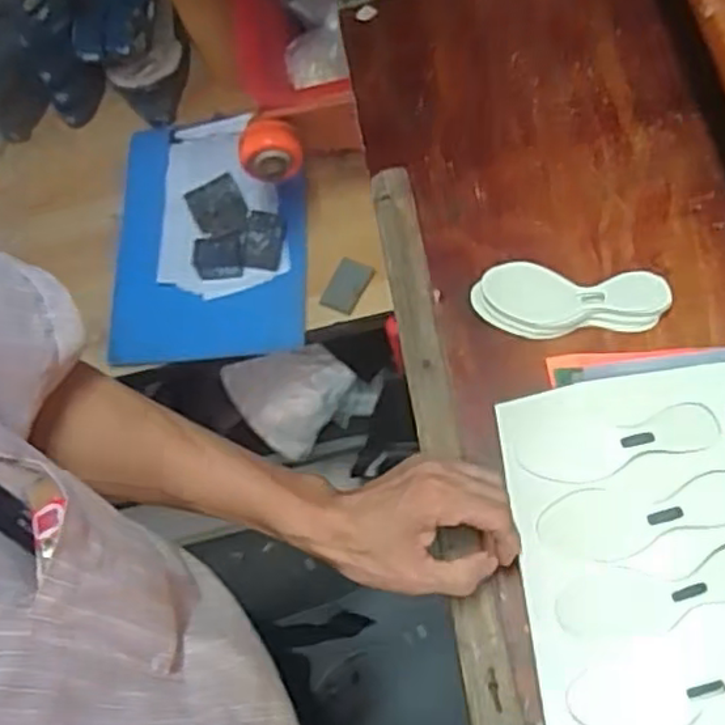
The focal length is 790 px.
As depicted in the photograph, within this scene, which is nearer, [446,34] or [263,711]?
[263,711]

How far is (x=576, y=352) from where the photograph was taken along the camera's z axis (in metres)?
0.60

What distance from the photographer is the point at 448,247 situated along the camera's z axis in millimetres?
655

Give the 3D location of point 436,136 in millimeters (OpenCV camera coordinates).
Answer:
(64, -195, 695)

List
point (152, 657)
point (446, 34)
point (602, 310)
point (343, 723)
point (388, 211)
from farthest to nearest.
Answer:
1. point (343, 723)
2. point (446, 34)
3. point (388, 211)
4. point (602, 310)
5. point (152, 657)

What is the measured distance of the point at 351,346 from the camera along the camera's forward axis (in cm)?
113.3

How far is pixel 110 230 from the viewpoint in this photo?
100.0 centimetres

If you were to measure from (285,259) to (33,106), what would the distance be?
1.270 ft

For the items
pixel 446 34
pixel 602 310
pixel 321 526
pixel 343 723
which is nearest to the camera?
pixel 321 526

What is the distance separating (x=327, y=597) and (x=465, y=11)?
1.06m

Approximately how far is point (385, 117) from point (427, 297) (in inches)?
7.77

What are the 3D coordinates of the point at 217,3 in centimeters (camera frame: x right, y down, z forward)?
(-15.9, -39.6, 90.2)

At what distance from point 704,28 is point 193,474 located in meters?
0.45

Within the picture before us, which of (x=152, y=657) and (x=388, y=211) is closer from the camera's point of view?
(x=152, y=657)

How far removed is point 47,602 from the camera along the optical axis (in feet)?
0.97

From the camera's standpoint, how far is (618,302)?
59.2 cm

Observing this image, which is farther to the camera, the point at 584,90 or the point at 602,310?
the point at 584,90

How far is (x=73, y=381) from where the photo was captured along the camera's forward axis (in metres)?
0.48

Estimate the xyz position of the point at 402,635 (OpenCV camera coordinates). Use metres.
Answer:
(0.070, 0.482, 1.373)

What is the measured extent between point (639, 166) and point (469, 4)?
24.9 centimetres

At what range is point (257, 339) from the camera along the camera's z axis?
887 millimetres

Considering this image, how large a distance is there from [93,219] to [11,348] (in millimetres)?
659

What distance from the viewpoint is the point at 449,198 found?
26.56 inches
